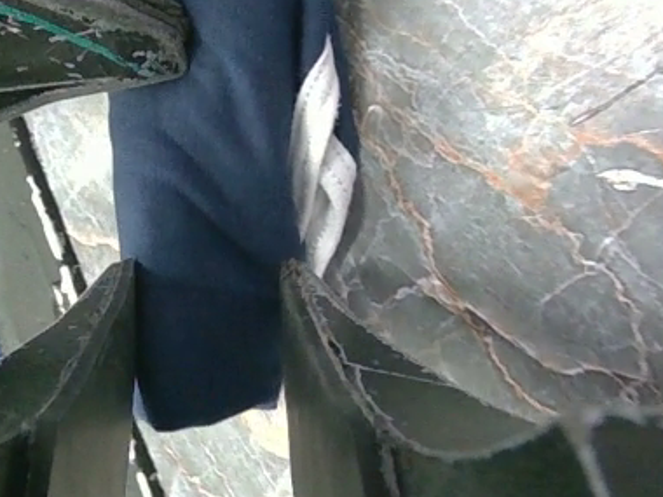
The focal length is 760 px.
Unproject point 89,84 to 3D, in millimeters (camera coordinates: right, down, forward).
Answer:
(-48, -32, 143)

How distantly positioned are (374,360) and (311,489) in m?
0.022

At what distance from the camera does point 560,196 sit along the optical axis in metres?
0.132

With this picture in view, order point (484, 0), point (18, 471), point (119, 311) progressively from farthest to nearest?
point (484, 0)
point (119, 311)
point (18, 471)

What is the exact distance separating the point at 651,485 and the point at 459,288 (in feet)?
0.365

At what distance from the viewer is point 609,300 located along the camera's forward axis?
0.428ft

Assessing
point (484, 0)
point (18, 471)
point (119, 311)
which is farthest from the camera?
point (484, 0)

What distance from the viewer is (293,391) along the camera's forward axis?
0.126 m

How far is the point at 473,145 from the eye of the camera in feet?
0.460

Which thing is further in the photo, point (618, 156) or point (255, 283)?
point (255, 283)

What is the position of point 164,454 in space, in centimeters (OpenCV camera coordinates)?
(-4.7, 5.7, 21.0)

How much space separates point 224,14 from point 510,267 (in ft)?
0.232

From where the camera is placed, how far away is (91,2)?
12.6cm

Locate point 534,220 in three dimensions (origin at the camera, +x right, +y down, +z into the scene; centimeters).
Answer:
(3.4, -0.5, 13.6)

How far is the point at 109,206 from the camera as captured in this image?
0.210m

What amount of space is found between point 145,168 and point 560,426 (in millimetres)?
116

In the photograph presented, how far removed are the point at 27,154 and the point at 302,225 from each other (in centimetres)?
12.8

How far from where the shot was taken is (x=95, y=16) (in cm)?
12.7

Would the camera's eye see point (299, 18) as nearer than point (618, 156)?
No

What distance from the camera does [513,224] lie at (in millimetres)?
138

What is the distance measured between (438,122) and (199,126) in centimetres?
4.5

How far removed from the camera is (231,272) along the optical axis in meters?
0.144

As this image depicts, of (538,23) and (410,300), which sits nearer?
(538,23)
